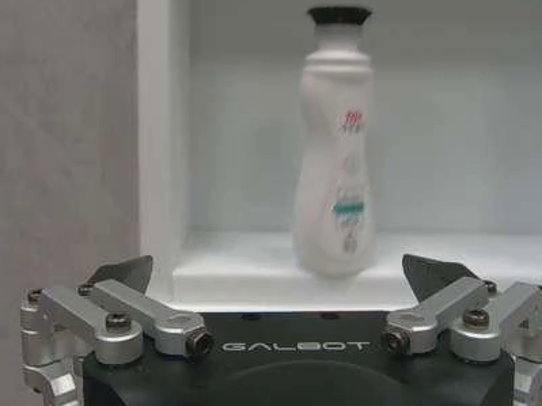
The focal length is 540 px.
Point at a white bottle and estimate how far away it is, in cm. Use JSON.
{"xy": [334, 241], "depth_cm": 29.4}
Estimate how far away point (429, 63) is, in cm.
37.9
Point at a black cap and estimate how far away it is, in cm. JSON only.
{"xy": [337, 14], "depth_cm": 28.2}
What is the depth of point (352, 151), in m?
0.288
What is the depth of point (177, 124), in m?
0.313
